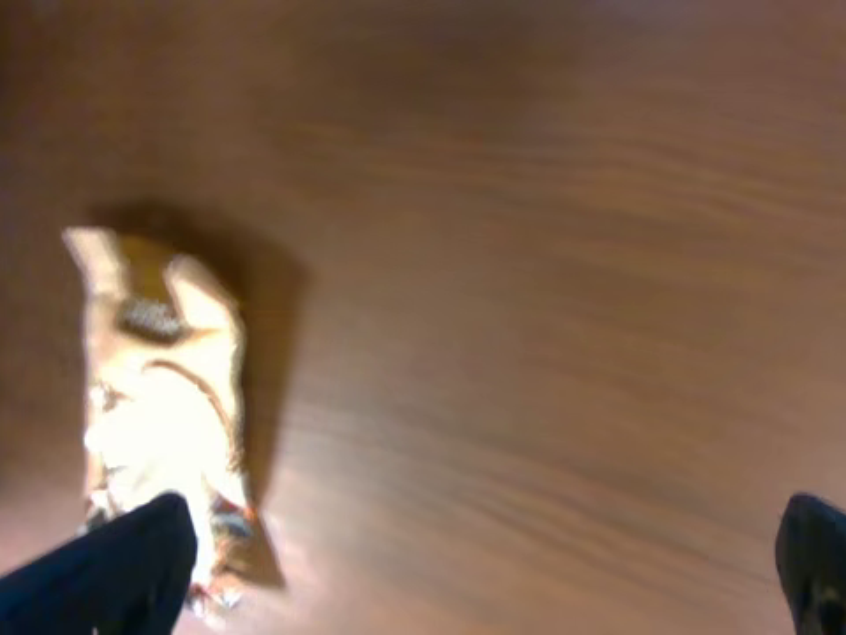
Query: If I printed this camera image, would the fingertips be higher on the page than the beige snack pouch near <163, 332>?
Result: no
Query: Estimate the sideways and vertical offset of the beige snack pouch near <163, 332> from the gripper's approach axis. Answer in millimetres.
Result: left by 190, down by 79
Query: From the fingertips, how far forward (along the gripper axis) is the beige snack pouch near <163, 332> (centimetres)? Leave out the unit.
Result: 23.2
